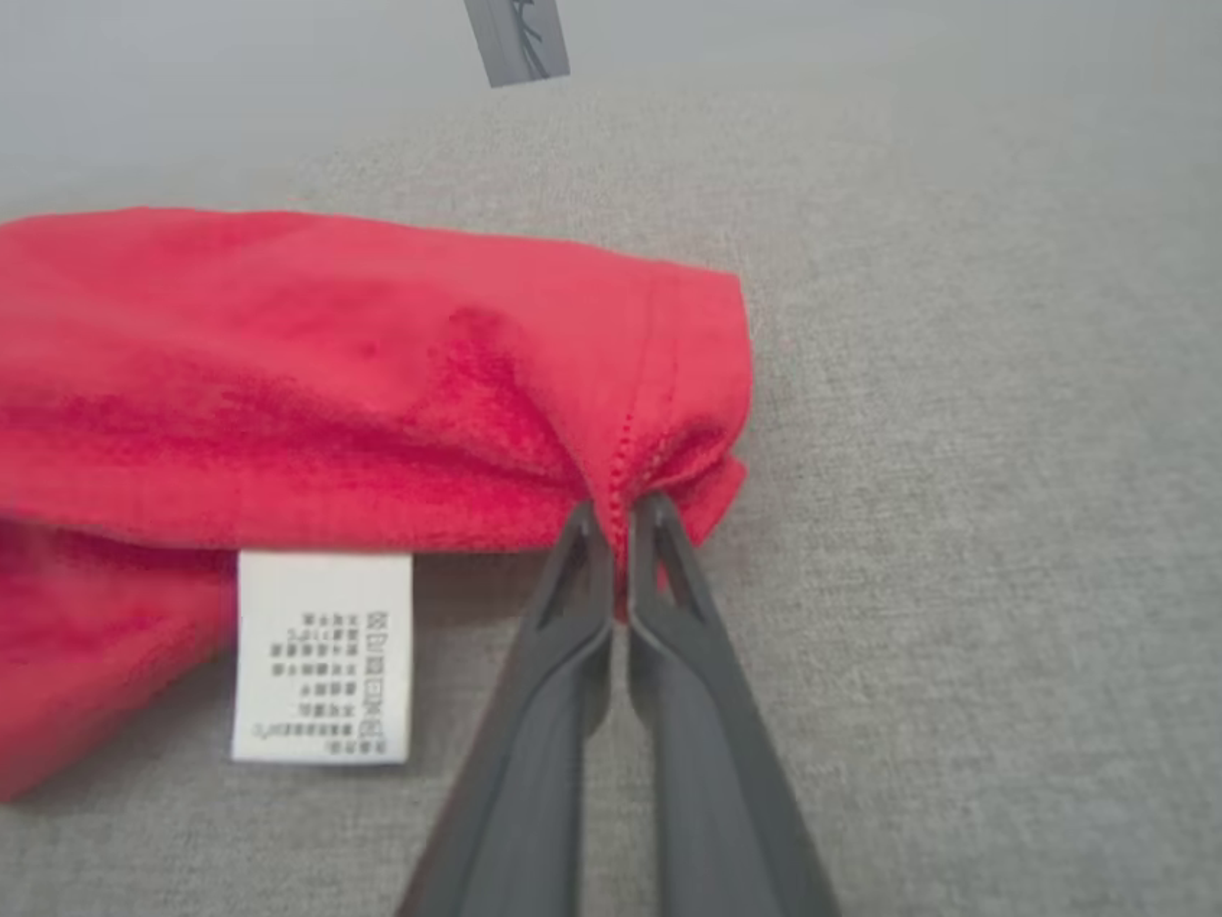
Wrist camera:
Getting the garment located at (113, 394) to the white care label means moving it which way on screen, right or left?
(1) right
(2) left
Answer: 1
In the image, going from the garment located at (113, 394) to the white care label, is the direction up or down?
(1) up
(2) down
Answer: 2
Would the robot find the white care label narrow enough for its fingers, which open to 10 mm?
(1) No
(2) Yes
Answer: 1
